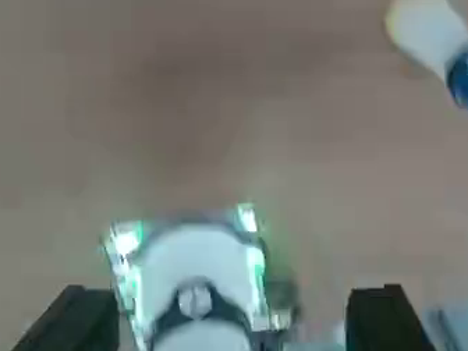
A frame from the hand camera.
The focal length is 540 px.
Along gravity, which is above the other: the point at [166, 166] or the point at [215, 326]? the point at [215, 326]
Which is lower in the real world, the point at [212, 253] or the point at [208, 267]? the point at [212, 253]
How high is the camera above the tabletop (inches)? about 21.0in
